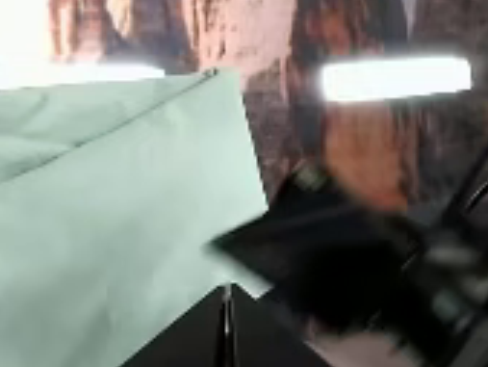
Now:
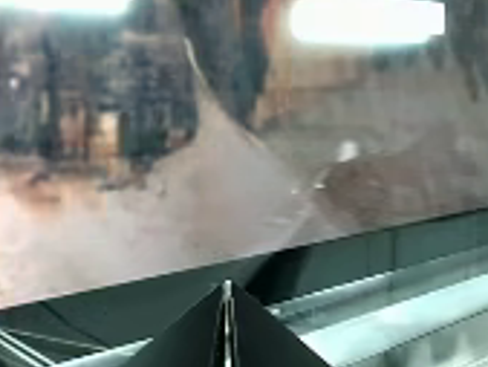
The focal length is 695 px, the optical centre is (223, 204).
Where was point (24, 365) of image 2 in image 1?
out of view
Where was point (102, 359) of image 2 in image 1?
out of view
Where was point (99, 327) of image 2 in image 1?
out of view
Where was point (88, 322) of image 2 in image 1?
out of view
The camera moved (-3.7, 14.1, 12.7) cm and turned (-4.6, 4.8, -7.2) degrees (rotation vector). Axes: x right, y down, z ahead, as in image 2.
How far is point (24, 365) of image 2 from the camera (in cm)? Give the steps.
Same point in image 1: out of view, so can't triangulate
Depth ≈ 43.0 cm
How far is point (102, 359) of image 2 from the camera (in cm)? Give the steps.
Same point in image 1: out of view, so can't triangulate
Depth ≈ 46.4 cm
